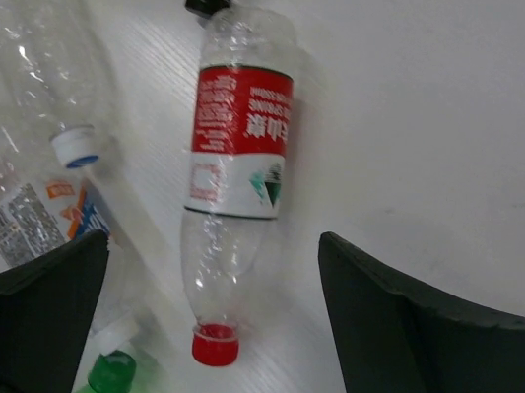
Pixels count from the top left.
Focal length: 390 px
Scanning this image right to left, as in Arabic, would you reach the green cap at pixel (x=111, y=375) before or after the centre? After.
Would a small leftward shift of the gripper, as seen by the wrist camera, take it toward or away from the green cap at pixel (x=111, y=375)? Toward.
